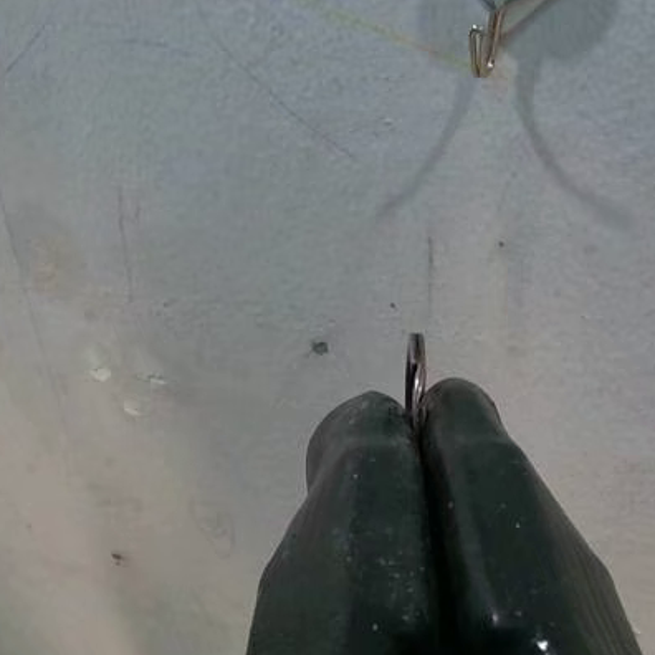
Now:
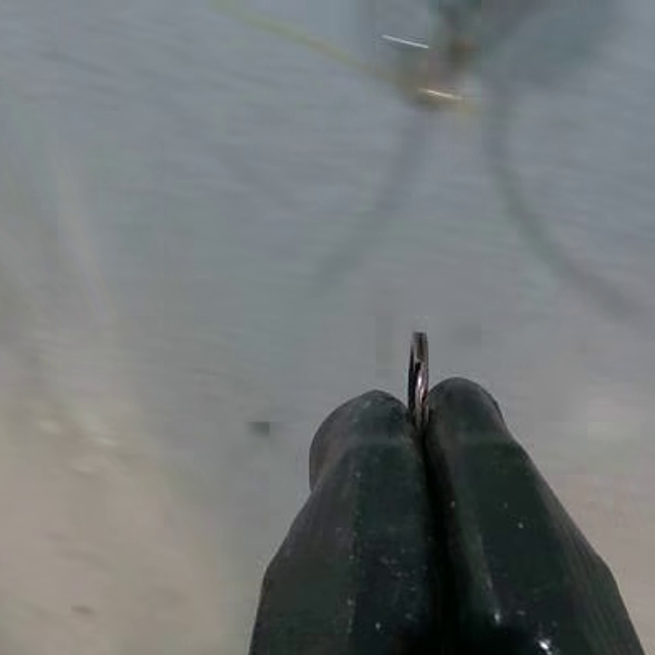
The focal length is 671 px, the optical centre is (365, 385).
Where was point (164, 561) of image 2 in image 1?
[208, 491]
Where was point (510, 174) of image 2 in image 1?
[534, 123]
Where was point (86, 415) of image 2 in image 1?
[139, 363]
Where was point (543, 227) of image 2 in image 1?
[558, 161]
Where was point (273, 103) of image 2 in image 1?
[343, 76]
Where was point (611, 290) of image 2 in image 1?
[608, 205]
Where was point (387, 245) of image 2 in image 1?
[435, 184]
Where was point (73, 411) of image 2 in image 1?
[125, 360]
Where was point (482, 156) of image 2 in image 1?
[513, 110]
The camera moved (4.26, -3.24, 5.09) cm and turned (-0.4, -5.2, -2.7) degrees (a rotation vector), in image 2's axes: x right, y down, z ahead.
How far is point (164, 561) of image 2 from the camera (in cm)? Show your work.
Match in image 1: (208, 491)
Lens distortion: small
With the camera's turn undone = (208, 491) rotated by (0.4, 5.2, 2.7) degrees = (267, 478)
Disparity in x = 267 - 164 = 103 px
Pixels from centre = 267 - 365 = -98 px
Depth = (focal length · move right - pixels from centre · move ahead) / disparity = (671 · 4.26 - (-98) · 5.09) / 103 = (2858.46 - (-498.82)) / 103 = 3357.28 / 103 = 32.6 cm
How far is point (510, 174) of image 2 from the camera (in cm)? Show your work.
Match in image 1: (534, 123)
Lens distortion: small
With the camera's turn undone = (534, 123) rotated by (0.4, 5.2, 2.7) degrees = (614, 120)
Disparity in x = 614 - 510 = 104 px
Pixels from centre = 614 - 365 = 249 px
Depth = (focal length · move right - pixels from centre · move ahead) / disparity = (671 · 4.26 - 249 · 5.09) / 104 = (2858.46 - 1267.41) / 104 = 1591.05 / 104 = 15.3 cm
